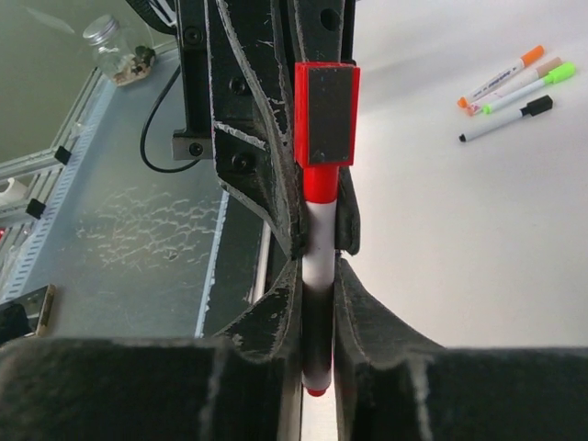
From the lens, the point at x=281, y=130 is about 12 cm away.
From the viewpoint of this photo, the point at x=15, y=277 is 65 cm away.
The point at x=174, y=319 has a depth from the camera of 47 cm.
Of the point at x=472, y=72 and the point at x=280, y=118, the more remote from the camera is the point at x=472, y=72.
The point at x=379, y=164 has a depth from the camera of 47 cm.
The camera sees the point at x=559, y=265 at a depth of 33 cm.
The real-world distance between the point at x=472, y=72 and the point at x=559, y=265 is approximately 28 cm.
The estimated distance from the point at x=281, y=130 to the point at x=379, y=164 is 37 cm.
